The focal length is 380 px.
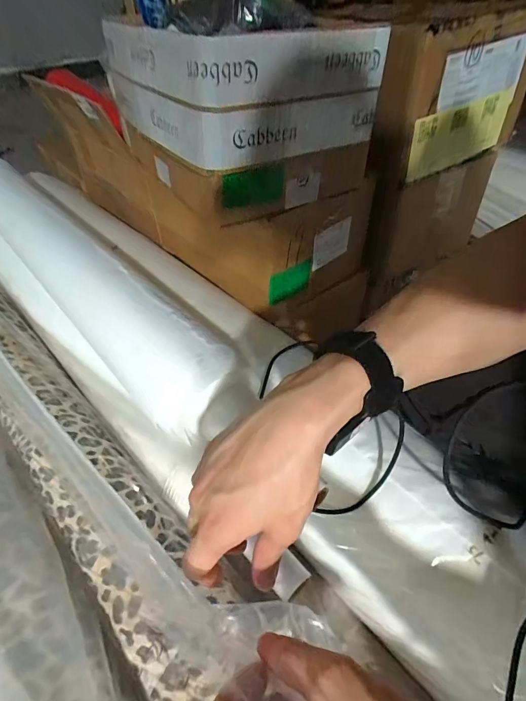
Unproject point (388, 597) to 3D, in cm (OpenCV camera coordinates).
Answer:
(12.5, 24.7, 38.4)

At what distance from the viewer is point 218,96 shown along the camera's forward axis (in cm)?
39.2

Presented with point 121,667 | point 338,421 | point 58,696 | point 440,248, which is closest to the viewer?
point 338,421

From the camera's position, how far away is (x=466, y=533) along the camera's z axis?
0.376 metres

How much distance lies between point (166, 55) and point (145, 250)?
0.427 meters

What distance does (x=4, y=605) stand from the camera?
0.388 metres

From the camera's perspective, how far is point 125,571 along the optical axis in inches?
15.57

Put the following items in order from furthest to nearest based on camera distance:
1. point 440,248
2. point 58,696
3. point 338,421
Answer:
point 440,248, point 58,696, point 338,421

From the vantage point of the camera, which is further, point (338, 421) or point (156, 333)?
point (156, 333)

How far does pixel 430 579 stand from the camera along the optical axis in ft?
1.204

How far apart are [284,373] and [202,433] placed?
0.150 m

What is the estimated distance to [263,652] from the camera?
0.230m

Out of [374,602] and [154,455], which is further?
[154,455]

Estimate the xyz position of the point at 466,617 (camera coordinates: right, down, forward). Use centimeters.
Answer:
(18.3, 23.9, 34.4)

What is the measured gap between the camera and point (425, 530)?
15.24 inches

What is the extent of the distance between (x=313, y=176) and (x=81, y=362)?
43.5 centimetres

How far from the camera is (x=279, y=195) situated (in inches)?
19.67

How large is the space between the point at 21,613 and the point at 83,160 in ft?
3.200

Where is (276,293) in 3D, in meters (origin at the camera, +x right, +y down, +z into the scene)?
(0.023, -0.095, 0.636)

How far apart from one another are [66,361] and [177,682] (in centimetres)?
46.2

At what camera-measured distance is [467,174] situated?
2.425 ft

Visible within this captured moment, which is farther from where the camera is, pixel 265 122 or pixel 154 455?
pixel 154 455

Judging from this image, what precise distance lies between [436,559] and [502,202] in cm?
96.3
